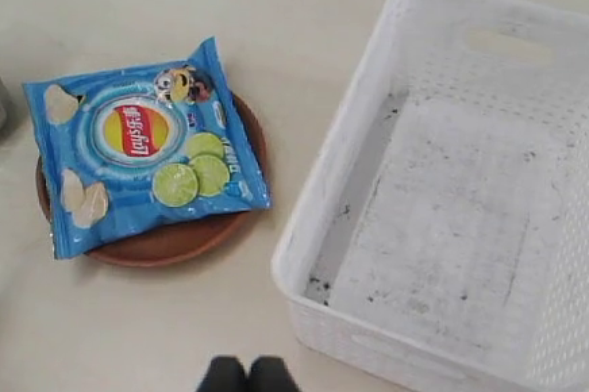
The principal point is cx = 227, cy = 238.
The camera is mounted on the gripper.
(1) What are the coordinates, in cm, of the blue chips packet in a camera-centered frame with axes x right, y down, z forward?
Solution: -5.1, -5.5, 40.4
